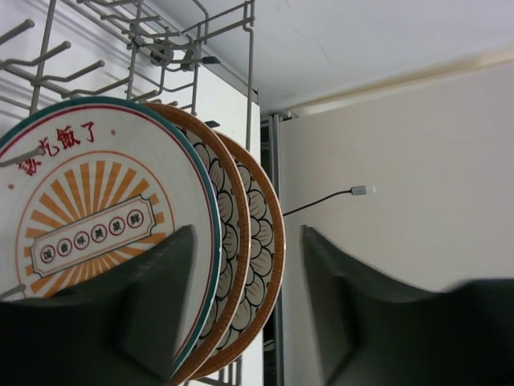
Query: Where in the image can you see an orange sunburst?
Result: <88, 217>
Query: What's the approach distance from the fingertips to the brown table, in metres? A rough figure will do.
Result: Not in this picture
